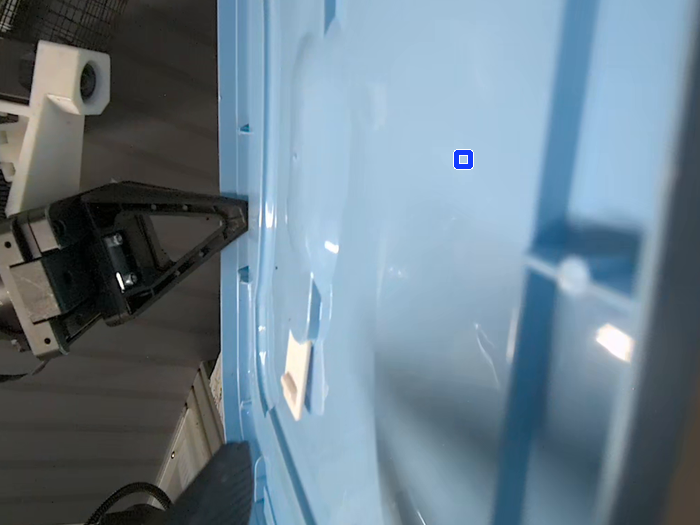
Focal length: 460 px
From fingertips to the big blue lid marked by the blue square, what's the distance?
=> 6.3 cm.
